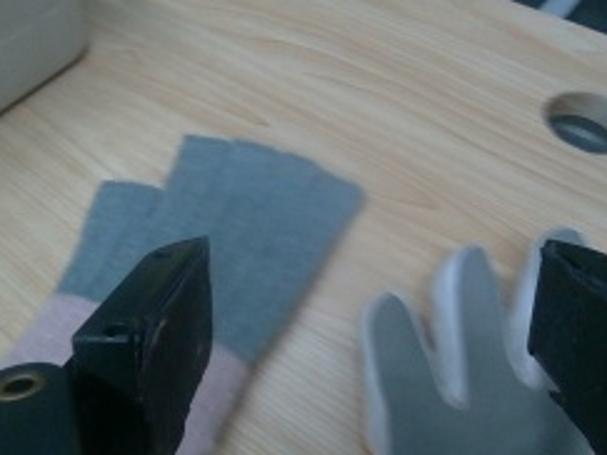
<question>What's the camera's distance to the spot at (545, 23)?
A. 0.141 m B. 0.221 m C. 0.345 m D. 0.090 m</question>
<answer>C</answer>
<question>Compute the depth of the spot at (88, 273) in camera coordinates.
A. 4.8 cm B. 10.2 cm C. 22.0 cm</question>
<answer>C</answer>
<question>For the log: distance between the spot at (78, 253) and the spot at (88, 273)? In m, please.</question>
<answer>0.014 m</answer>
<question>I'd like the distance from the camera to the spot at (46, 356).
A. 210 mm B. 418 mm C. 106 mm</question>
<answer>A</answer>
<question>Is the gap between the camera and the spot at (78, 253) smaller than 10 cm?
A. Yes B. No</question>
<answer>B</answer>
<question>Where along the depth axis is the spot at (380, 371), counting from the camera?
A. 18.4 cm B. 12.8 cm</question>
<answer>A</answer>
